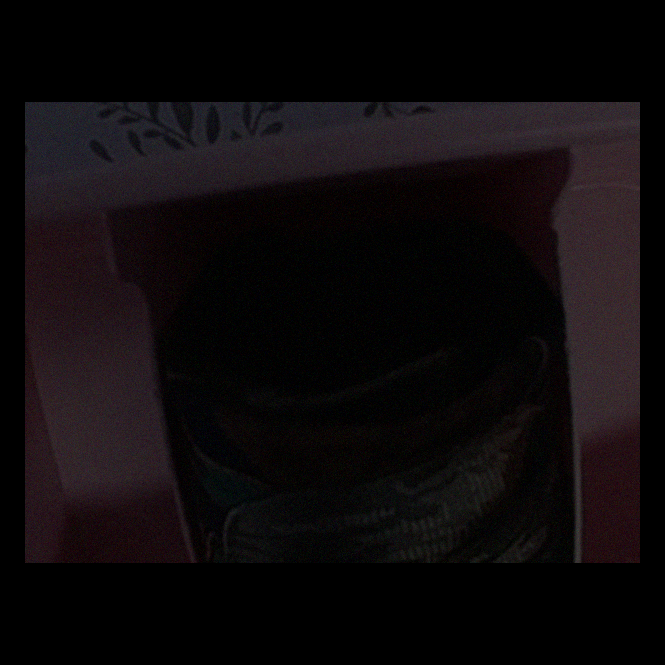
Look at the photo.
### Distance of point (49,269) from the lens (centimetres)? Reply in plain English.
Roughly 16.2 cm.

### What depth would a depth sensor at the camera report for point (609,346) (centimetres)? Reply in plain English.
I'd say 16.1 cm.

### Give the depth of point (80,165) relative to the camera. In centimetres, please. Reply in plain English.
The depth is 15.7 cm.

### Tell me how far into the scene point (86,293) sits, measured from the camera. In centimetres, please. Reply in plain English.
Roughly 16.3 cm from the viewpoint.

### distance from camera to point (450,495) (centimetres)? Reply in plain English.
8.6 cm or so.

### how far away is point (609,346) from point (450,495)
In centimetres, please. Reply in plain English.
That's roughly 9.5 cm.

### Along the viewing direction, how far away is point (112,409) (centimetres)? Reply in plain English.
Roughly 17.0 cm.

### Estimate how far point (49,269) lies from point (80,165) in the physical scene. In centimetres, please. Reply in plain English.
They're about 2.8 cm apart.

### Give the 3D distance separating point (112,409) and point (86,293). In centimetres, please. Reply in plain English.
Around 3.1 cm, point to point.

